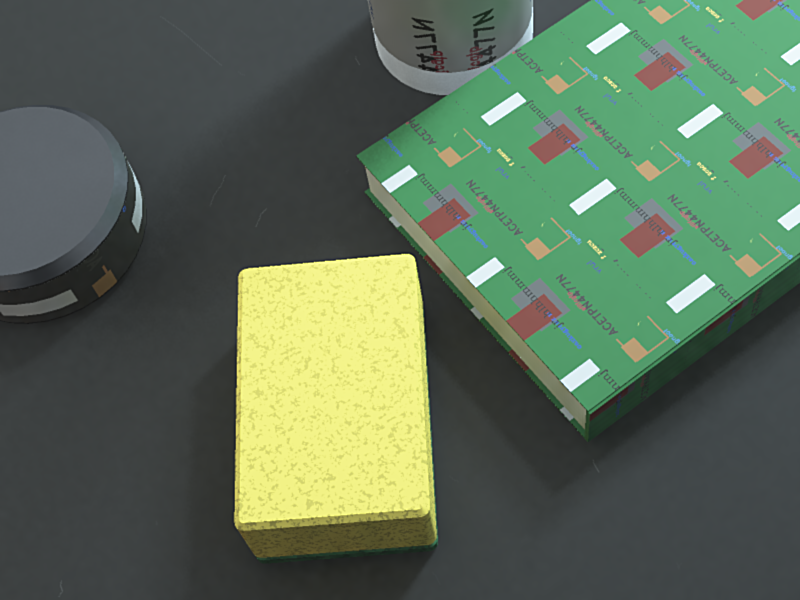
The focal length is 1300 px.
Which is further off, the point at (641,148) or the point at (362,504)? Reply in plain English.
That would be the point at (641,148).
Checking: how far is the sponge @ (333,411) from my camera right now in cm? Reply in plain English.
Its depth is about 43.5 centimetres.
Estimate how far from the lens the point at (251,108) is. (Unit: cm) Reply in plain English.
Looks like 54.8 centimetres.
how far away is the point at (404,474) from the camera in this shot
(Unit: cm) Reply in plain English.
42.2 centimetres or so.
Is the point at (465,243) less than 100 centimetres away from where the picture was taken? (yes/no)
yes
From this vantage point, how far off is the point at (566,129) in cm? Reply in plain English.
The depth is 49.5 centimetres.
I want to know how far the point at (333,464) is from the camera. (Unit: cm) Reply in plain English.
That's 42.6 centimetres.
